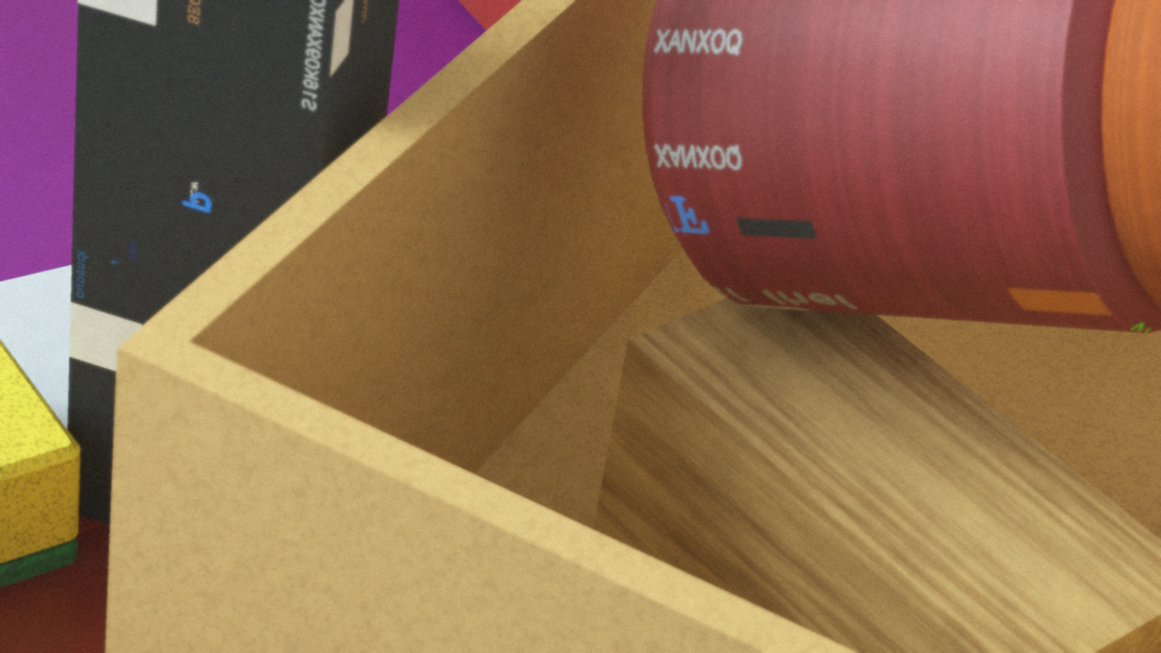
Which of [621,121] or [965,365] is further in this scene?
[965,365]

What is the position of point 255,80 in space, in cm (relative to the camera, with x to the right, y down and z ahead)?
(-6.0, -4.6, 52.4)

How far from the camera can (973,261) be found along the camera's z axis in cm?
50.8

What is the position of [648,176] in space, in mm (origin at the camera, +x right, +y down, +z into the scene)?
(16, -35, 657)

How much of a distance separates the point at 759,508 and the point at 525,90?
96 millimetres

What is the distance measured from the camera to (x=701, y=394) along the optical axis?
55.1 centimetres

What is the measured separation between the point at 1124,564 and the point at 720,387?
0.278ft

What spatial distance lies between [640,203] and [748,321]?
95 millimetres

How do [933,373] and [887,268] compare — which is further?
[933,373]

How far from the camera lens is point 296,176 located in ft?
1.753

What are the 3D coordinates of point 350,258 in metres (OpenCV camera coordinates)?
(-0.042, -0.012, 0.517)

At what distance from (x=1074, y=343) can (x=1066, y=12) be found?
0.222 metres

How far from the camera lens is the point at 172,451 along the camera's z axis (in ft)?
1.550

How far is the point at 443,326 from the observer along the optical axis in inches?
22.62

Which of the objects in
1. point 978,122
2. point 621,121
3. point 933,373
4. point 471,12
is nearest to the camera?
point 978,122

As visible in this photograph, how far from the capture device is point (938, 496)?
537 mm

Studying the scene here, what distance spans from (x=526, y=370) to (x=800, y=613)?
11.3cm

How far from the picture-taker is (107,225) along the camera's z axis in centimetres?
55.6

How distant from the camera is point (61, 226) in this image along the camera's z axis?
6.926 ft

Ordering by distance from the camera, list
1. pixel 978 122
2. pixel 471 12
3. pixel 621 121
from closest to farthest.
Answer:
pixel 978 122 → pixel 621 121 → pixel 471 12

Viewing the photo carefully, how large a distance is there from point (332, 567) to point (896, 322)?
258 millimetres

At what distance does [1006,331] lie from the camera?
69.7 centimetres

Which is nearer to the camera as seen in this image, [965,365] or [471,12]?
[965,365]
